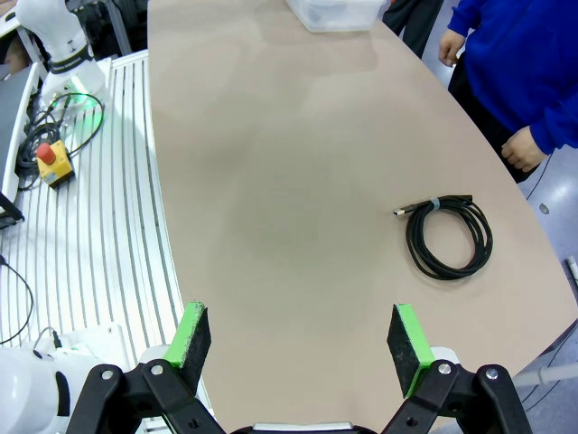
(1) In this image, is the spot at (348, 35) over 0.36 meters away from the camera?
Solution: yes
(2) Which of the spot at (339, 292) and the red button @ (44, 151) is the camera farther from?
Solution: the red button @ (44, 151)
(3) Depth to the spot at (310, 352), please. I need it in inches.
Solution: 14.6 inches
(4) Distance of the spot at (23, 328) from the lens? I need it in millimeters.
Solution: 476 millimeters
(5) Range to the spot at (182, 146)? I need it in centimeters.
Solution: 50.4 centimeters
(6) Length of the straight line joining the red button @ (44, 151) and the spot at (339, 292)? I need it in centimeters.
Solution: 65.3 centimeters
